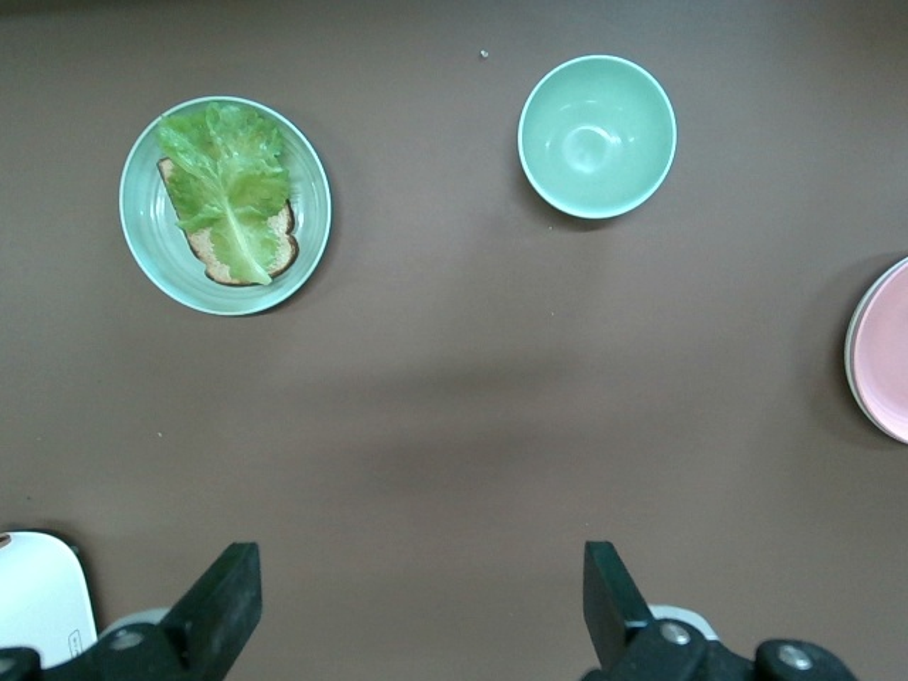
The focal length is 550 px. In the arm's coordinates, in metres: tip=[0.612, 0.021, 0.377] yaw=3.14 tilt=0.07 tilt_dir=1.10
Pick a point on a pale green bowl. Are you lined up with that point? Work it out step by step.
Pale green bowl: at (598, 131)
Where the gripper would land: (460, 351)
Error right in the image ≈ 0.129 m
Error up in the image ≈ 0.202 m
Image right, in the arm's axes = (cos(yaw), sin(yaw)) = (cos(3.14), sin(3.14)) = (-1.000, 0.002)
Image up, in the arm's axes = (-sin(yaw), cos(yaw)) = (-0.002, -1.000)
Move = error right × image right + error up × image up = 0.129 × (-1.000, 0.002) + 0.202 × (-0.002, -1.000) = (-0.129, -0.202) m
Goal = tip + move = (0.612, 0.021) + (-0.129, -0.202) = (0.483, -0.181) m
Length of the move = √((-0.129)² + (-0.202)²) = 0.240 m
Lined up (within 0.02 m)? 0.240 ≥ 0.02, so no
